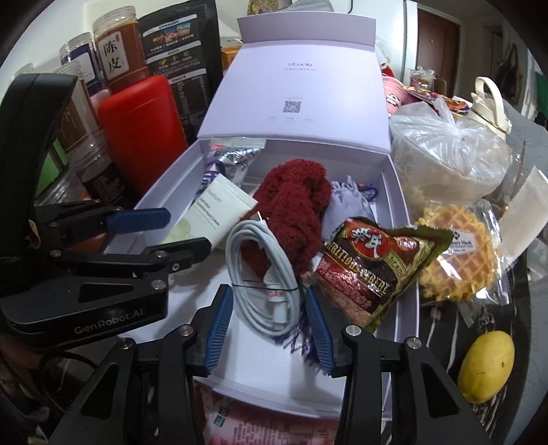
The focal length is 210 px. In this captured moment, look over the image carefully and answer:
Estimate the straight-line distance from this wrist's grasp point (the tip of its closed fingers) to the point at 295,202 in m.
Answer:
0.059

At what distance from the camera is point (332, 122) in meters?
0.195

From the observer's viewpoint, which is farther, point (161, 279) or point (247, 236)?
point (247, 236)

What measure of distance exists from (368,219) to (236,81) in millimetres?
256

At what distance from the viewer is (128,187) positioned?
0.785 ft

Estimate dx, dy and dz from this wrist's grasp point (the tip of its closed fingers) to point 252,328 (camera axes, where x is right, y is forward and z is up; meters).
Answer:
(-0.013, 0.015, -0.034)

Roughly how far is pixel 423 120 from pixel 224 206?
218 mm

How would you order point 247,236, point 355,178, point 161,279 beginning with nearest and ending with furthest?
point 161,279 < point 247,236 < point 355,178

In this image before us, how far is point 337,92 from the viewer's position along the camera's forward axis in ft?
0.653

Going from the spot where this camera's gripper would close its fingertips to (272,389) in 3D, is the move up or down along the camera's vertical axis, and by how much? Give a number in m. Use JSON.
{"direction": "down", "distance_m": 0.070}

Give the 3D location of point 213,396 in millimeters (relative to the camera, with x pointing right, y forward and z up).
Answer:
(-38, 109, -111)

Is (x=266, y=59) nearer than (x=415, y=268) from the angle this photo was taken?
No

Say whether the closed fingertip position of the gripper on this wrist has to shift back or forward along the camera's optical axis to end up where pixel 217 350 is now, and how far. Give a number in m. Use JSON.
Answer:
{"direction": "back", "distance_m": 0.049}

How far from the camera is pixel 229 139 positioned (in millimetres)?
217

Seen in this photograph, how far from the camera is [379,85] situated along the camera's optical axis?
7.44 inches

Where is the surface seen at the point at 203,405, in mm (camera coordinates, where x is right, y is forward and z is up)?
(-45, 105, -118)

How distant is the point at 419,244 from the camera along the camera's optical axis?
0.301 feet

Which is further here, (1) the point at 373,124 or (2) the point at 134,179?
(2) the point at 134,179

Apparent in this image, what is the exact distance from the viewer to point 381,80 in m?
0.189

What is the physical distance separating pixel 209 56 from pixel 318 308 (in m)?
0.335

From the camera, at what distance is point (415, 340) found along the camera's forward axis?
0.063m

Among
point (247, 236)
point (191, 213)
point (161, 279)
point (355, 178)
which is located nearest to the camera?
point (161, 279)

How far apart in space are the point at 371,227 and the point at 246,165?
0.148 meters

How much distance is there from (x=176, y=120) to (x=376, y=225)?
0.254m

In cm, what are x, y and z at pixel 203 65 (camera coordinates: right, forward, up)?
(-9.6, 22.3, 24.3)

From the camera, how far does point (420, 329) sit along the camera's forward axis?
12.8 centimetres

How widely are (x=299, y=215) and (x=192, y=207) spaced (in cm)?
9.7
